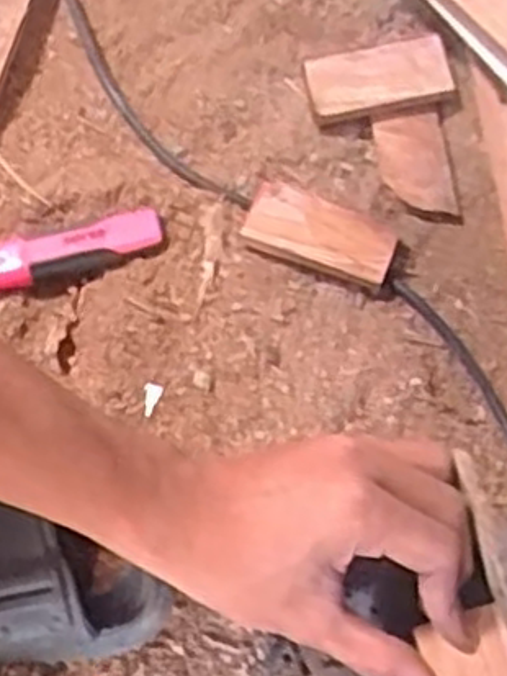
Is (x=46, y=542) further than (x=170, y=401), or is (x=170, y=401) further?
(x=170, y=401)

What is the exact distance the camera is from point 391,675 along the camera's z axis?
392mm

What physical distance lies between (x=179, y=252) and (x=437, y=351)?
0.146m

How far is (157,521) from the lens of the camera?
1.234 ft

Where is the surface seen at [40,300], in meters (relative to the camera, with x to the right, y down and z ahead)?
(-0.113, -0.020, 0.536)

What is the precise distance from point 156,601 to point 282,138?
25.9 centimetres

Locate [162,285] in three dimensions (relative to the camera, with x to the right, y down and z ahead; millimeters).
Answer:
(-48, -28, 533)

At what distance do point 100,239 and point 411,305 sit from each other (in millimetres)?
167

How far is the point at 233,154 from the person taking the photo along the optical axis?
0.556 m

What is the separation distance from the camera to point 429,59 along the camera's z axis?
55.2 centimetres

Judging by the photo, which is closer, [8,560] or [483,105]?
[8,560]

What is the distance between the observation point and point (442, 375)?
19.64 inches

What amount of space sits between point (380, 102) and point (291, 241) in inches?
3.76

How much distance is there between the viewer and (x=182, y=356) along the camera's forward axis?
0.516 meters

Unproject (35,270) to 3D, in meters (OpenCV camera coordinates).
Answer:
(-0.115, -0.035, 0.533)

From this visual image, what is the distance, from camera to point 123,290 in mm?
534

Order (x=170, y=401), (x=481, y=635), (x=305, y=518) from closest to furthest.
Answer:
(x=305, y=518) < (x=481, y=635) < (x=170, y=401)

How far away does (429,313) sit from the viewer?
0.515m

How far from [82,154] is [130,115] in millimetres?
36

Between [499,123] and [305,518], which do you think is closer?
[305,518]

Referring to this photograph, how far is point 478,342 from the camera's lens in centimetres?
51.2

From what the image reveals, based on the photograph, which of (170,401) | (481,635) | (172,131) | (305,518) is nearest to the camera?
(305,518)
